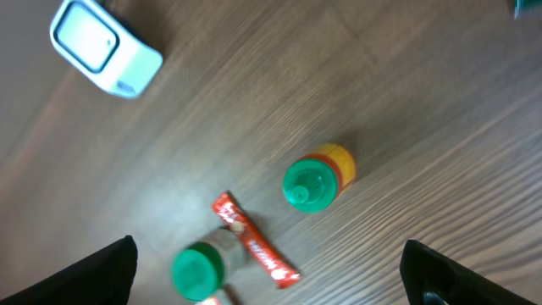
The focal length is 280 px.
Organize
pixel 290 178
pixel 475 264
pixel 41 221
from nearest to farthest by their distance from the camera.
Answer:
1. pixel 290 178
2. pixel 475 264
3. pixel 41 221

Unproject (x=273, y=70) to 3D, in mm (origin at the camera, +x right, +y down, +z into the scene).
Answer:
(8, -108, 368)

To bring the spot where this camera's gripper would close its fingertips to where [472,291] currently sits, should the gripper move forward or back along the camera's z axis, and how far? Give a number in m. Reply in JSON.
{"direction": "back", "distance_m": 0.032}

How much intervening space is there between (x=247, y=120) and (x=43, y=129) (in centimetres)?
43.5

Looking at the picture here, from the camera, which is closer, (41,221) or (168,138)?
(168,138)

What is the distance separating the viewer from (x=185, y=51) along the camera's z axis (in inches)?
16.29

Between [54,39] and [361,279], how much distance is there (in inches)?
20.78

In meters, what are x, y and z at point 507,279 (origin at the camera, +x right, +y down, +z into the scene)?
(0.254, 0.136, 0.290)

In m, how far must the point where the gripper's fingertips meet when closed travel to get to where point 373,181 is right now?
0.268

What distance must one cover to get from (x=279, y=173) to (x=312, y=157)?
157 millimetres

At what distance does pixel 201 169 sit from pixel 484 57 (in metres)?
0.376

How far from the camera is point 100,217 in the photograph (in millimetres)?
489

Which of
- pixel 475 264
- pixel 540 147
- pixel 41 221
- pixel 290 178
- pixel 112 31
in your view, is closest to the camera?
pixel 290 178

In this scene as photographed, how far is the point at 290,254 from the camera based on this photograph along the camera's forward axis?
1.214 ft

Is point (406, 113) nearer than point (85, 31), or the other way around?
point (406, 113)

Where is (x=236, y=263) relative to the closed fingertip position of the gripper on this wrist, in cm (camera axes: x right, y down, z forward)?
(-4.2, 11.2, 26.7)

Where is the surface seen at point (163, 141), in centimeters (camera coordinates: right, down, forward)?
(-16.7, -1.5, 43.5)

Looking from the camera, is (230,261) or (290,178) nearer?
(290,178)

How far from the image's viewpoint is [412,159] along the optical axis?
12.43 inches

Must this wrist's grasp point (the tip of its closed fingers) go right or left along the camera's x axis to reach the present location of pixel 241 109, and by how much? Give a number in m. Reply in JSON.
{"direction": "left", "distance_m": 0.037}

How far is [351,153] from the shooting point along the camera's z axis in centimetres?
33.8

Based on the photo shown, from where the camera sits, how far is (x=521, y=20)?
277 mm

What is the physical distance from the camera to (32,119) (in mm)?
539

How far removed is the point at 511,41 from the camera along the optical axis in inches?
11.02

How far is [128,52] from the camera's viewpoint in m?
0.380

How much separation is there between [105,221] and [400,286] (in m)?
0.477

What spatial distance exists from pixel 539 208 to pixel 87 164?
64.2cm
